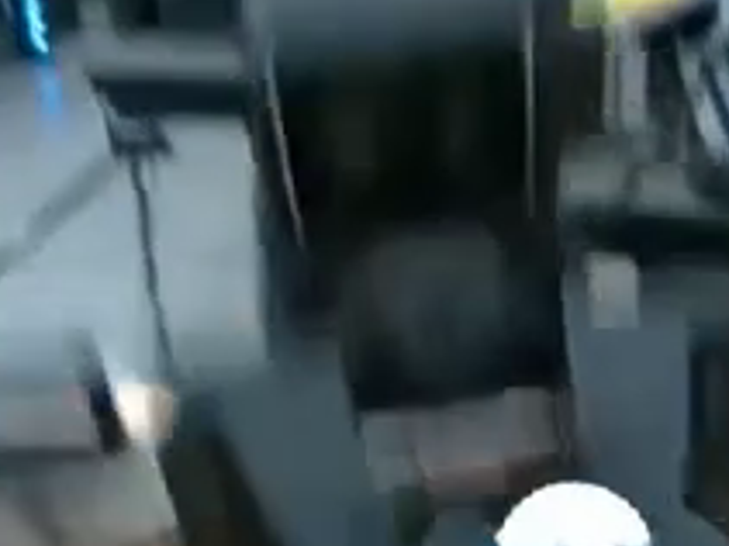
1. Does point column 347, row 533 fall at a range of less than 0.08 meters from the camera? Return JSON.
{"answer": false}
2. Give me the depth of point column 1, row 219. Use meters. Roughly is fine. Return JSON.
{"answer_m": 3.89}
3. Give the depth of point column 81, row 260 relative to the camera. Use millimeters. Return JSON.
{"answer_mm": 3475}
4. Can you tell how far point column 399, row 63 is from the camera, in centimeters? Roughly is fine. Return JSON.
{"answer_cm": 18}
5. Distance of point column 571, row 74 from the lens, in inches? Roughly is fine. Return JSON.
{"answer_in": 8}
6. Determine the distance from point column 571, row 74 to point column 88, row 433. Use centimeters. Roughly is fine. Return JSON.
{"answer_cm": 10}
